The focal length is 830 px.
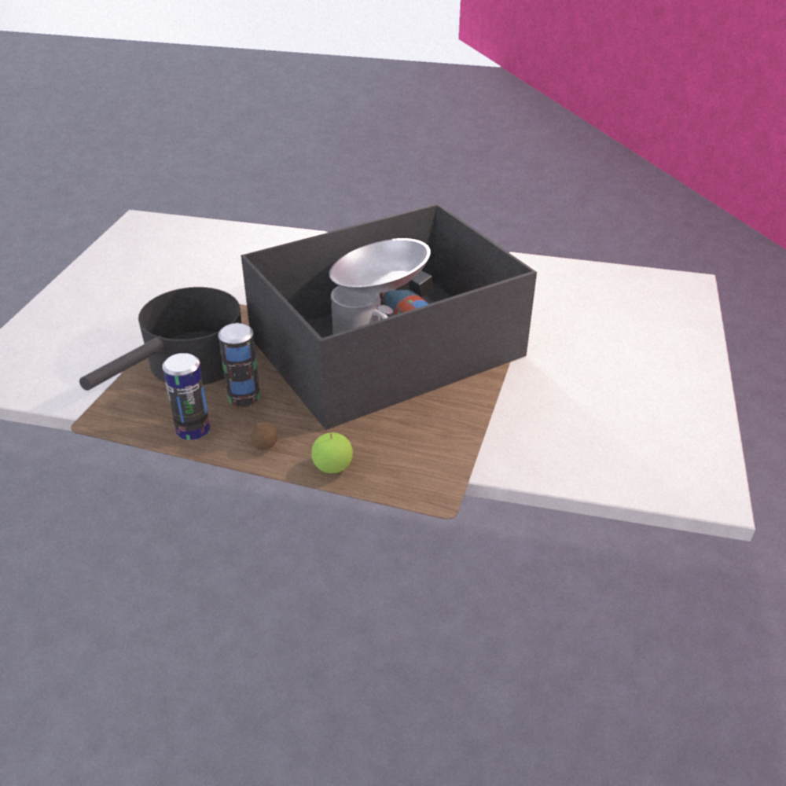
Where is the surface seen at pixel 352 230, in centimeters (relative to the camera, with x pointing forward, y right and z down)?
(149.6, -7.3, -29.2)

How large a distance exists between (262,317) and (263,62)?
4548 millimetres

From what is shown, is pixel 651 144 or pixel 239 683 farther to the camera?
pixel 651 144

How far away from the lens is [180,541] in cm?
217.4

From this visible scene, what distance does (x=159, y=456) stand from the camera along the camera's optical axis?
7.979 ft

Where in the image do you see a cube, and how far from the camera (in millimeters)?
[421, 284], 1495 millimeters

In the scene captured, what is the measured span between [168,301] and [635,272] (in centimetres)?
93.4

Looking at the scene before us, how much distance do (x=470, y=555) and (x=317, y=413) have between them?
3.156 ft

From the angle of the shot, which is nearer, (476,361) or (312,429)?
(312,429)

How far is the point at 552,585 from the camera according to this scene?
2065 millimetres

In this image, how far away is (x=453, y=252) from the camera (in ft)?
5.139

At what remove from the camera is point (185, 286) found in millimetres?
1659

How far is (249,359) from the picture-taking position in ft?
4.271

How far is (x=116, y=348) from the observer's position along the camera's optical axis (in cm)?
148.8

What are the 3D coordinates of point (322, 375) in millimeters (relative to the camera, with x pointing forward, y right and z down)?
(1245, -105, -27)

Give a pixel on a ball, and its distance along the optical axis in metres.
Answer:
(263, 436), 1.246 metres

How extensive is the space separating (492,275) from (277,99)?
12.508 feet

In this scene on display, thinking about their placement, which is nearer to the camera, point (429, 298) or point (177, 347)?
point (177, 347)

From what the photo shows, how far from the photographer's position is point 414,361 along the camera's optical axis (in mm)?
1332
